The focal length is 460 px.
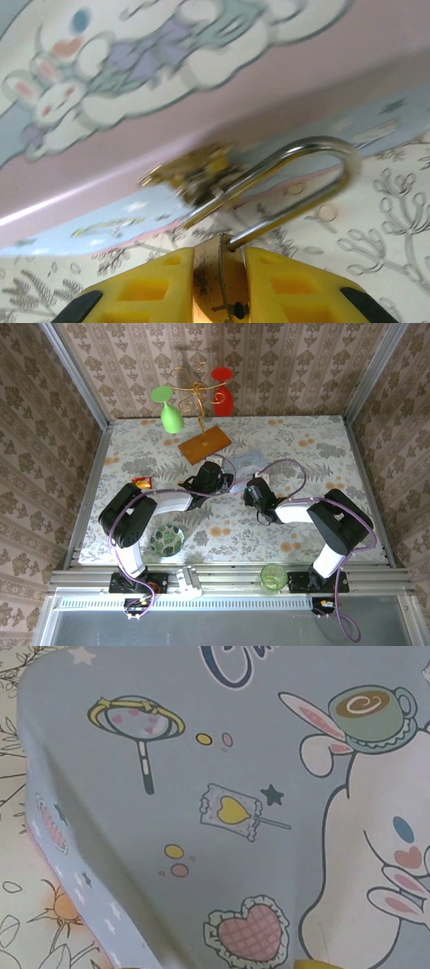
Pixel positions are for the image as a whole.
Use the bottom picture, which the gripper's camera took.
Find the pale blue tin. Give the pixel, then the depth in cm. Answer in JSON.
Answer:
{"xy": [300, 771], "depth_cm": 12.2}

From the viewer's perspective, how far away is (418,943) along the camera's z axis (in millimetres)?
112

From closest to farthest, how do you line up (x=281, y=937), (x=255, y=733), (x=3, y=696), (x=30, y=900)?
(x=281, y=937) → (x=255, y=733) → (x=30, y=900) → (x=3, y=696)

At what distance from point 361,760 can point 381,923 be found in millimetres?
47

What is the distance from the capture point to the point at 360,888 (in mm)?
113

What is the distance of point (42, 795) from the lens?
4.84 inches

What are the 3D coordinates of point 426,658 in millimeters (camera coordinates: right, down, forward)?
(74, -52, 164)

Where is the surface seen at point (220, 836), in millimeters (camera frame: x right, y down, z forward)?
(1, 7, 107)

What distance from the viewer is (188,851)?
103mm

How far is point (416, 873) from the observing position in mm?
121

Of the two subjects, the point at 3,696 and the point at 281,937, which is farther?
the point at 3,696

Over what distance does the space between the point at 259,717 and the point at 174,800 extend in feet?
0.119

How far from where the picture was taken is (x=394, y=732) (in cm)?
14.2

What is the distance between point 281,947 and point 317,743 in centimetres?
5.8

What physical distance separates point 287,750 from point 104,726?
0.157 ft

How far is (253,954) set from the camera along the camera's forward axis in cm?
9.7

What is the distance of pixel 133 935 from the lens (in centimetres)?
11.3

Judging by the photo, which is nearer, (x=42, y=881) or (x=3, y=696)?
(x=42, y=881)
